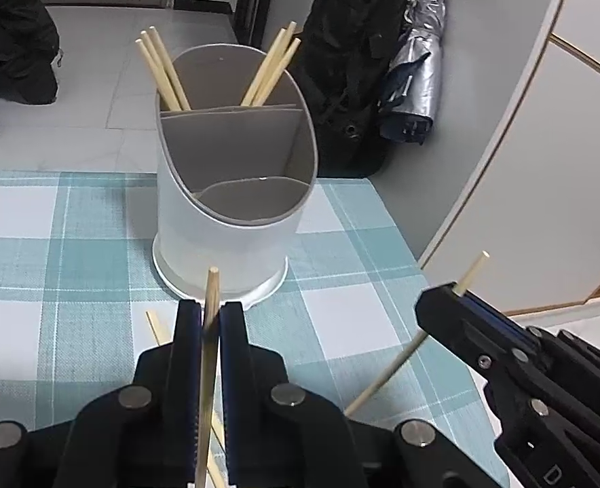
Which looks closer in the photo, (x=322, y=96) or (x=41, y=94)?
(x=322, y=96)

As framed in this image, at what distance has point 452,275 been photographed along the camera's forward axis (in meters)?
0.65

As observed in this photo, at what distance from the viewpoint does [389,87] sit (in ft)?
1.76

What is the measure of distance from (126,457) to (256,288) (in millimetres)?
265

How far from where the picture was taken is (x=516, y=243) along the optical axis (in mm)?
626

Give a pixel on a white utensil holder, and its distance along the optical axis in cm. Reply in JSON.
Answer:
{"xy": [229, 184], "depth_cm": 27.0}

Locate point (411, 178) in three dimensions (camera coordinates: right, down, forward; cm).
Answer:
(17.7, -9.7, 63.4)

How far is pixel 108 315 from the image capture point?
0.30 meters

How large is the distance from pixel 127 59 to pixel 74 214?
1.48 meters

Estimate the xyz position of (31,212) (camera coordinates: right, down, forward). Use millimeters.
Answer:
(-251, -27, 336)

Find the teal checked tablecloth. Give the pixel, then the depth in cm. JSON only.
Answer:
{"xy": [45, 293], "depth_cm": 28.7}

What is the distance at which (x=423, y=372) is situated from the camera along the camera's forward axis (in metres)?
0.34

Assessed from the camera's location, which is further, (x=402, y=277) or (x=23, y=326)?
(x=402, y=277)

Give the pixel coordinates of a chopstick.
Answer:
[206,381]

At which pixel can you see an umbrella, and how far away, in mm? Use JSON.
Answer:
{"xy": [412, 76], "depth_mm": 511}

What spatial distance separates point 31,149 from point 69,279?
0.94 meters

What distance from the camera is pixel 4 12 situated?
869 mm

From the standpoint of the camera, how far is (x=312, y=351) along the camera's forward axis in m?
0.33

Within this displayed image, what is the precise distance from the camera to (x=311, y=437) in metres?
0.07

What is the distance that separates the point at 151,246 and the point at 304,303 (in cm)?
14.5

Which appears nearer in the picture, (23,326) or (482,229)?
(23,326)
